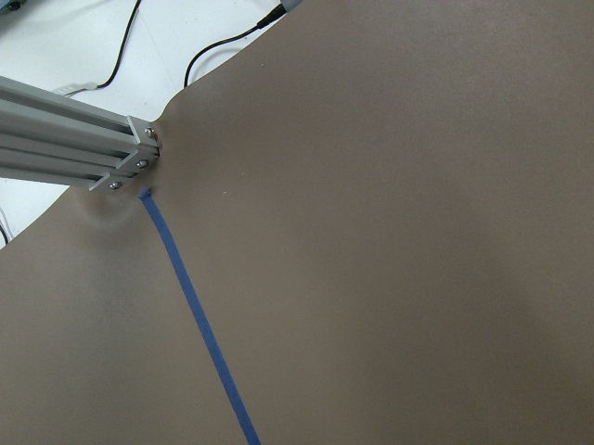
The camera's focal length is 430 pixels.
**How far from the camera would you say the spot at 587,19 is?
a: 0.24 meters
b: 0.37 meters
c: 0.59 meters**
a: 0.24 meters

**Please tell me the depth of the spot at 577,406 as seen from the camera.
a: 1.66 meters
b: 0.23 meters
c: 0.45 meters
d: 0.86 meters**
b: 0.23 meters

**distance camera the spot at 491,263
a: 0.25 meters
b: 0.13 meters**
a: 0.25 meters

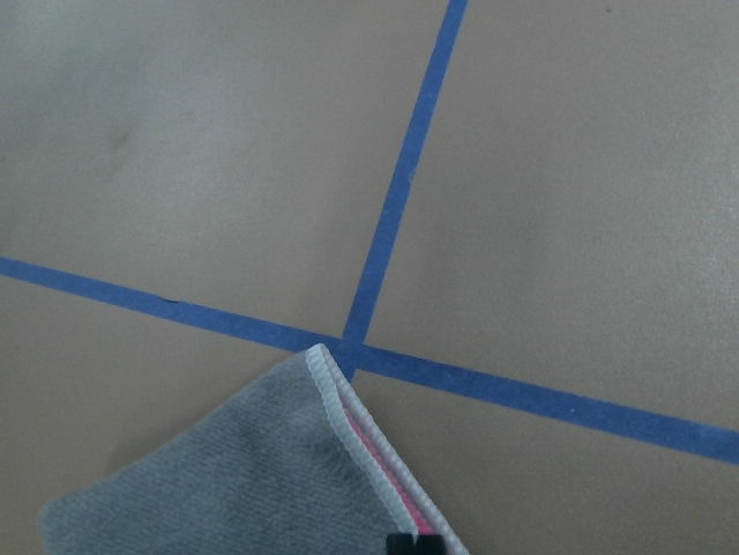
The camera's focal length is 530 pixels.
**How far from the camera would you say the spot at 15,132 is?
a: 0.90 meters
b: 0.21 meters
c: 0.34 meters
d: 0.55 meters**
c: 0.34 meters

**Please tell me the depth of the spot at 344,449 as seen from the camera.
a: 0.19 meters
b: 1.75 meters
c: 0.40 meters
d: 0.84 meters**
a: 0.19 meters

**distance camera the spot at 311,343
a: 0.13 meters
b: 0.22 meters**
b: 0.22 meters

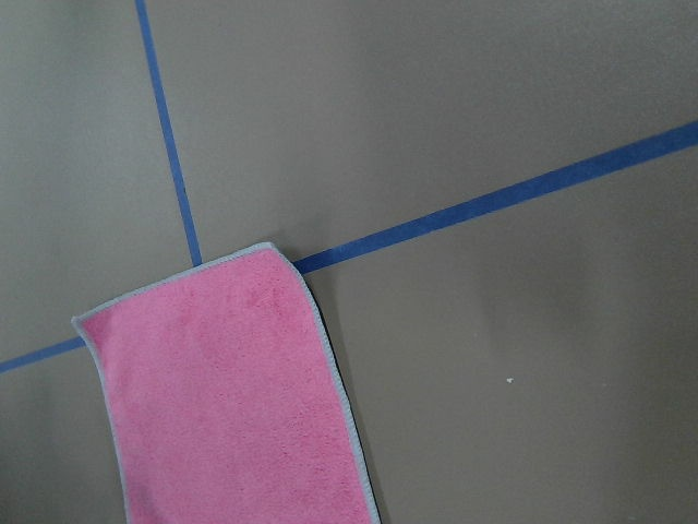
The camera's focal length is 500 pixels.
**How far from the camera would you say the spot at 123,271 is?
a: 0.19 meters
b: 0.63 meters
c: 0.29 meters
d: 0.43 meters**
d: 0.43 meters

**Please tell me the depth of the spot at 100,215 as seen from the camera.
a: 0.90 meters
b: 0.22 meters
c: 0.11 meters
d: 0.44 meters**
d: 0.44 meters

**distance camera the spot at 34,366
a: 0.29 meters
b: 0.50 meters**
b: 0.50 meters

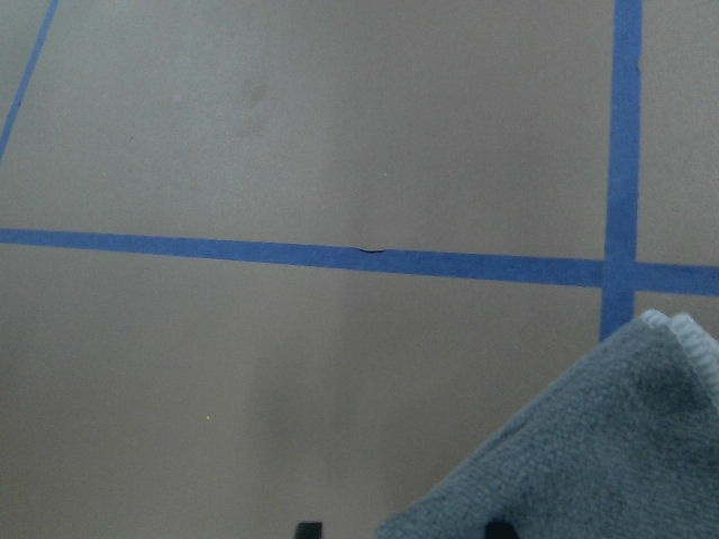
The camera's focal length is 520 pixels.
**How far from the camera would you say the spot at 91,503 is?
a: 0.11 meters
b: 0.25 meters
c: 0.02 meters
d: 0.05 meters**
b: 0.25 meters

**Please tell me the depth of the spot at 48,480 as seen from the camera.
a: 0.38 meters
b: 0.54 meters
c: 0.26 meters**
c: 0.26 meters

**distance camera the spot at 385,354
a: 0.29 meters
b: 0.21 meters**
b: 0.21 meters

